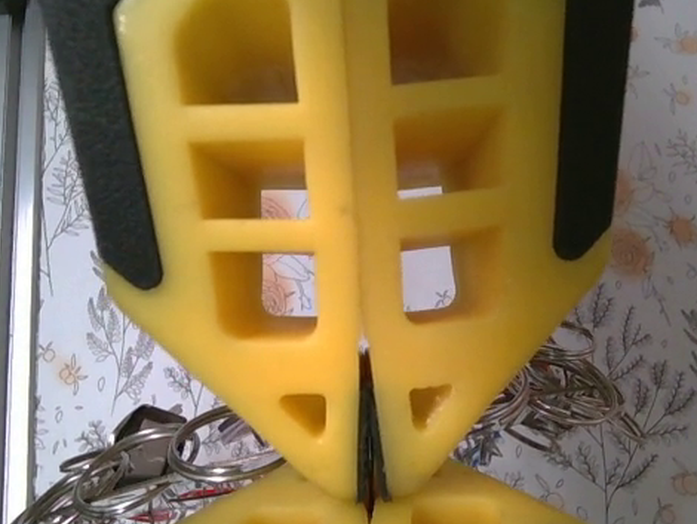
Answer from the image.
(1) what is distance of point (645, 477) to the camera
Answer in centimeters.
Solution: 27.8
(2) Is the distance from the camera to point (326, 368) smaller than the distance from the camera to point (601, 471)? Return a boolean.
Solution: true
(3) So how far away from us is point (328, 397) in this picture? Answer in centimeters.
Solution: 6.6
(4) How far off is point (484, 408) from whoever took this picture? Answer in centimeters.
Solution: 6.9
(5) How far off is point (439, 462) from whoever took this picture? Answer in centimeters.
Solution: 7.1
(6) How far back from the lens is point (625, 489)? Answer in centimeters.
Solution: 27.6
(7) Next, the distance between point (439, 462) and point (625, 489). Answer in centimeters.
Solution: 25.4
